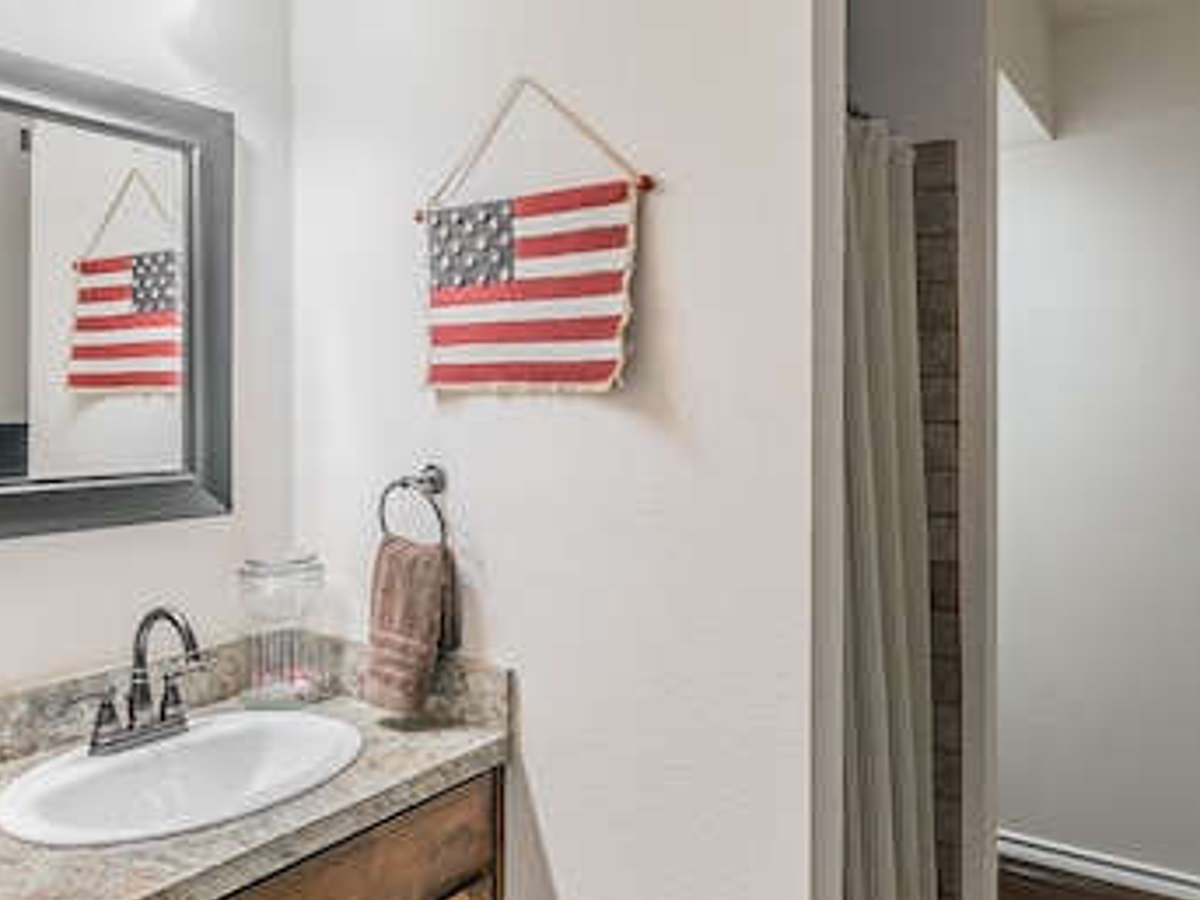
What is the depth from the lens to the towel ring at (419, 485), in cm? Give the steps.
Edge pixels: (435, 464), (435, 542)
Actual span parallel to the image plane ~ 13.2 cm
Apparent span = 542 - 464 = 78 px
Focal length ~ 1000 px
Depth = focal length * actual span / apparent span = 1000 * 13.2 / 78 = 169.2 cm
